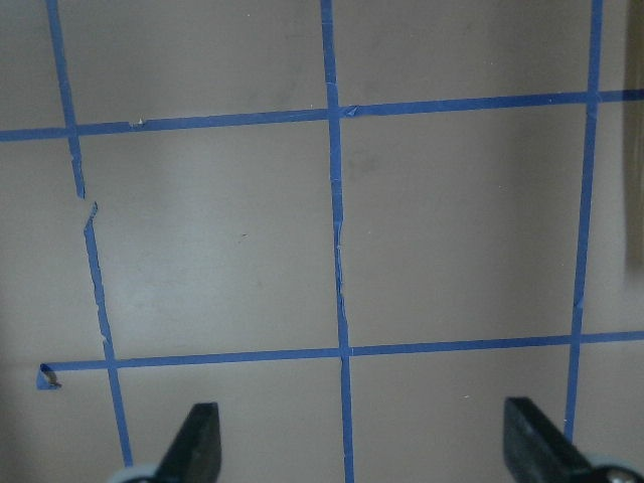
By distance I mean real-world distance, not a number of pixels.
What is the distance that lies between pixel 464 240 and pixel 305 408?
244 millimetres

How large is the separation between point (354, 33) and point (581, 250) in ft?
0.991

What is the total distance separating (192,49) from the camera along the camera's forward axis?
41.6cm

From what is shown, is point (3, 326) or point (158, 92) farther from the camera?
point (3, 326)

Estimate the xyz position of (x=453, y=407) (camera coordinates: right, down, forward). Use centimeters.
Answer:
(14.0, 17.7, 50.5)

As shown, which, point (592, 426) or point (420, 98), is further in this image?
point (592, 426)

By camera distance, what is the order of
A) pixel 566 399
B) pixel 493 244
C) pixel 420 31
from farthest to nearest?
pixel 566 399 → pixel 493 244 → pixel 420 31

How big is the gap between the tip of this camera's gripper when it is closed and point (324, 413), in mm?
368

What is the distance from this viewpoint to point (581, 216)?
45.4 centimetres

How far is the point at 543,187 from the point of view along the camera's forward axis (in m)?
0.447

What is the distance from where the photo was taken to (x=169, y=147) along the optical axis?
43.7cm

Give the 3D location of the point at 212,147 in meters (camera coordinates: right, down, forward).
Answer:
(-0.103, -0.090, 0.437)

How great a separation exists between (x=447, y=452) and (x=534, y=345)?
15.4cm

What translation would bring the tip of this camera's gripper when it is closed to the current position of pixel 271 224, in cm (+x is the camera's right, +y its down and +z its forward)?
(-6.3, -7.6, 29.5)

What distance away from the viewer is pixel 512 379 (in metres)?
0.497

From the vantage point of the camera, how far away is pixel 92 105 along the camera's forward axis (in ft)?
1.403

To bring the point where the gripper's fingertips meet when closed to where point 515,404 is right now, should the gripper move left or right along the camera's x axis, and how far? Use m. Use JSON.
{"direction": "right", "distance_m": 0.045}

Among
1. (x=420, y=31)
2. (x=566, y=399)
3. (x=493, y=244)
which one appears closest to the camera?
(x=420, y=31)

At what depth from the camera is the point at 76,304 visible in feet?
1.554

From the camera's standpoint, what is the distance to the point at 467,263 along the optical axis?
0.465 m

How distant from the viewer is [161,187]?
44.6 cm

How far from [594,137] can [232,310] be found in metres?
0.386

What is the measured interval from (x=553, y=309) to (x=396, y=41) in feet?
1.006

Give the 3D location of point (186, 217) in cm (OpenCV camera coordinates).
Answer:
(-13.3, -2.5, 45.3)

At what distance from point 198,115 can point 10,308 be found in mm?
279

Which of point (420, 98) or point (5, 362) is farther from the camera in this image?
point (5, 362)

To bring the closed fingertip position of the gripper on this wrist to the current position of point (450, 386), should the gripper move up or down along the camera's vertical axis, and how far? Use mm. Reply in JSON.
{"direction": "down", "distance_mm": 96}
